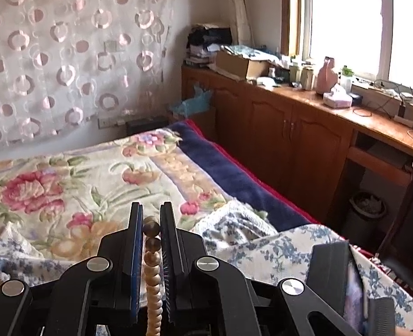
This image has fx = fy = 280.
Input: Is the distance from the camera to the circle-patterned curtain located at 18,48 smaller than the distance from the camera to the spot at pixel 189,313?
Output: No.
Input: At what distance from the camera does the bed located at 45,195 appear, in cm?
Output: Around 93.6 centimetres.
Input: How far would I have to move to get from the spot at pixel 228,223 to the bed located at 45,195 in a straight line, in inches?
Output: Around 27.4 inches.
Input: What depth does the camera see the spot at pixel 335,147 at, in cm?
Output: Around 133.1 centimetres.
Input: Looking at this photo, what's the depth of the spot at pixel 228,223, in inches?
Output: Around 35.7 inches.
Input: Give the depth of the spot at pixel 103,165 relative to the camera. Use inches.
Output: Around 46.5 inches.
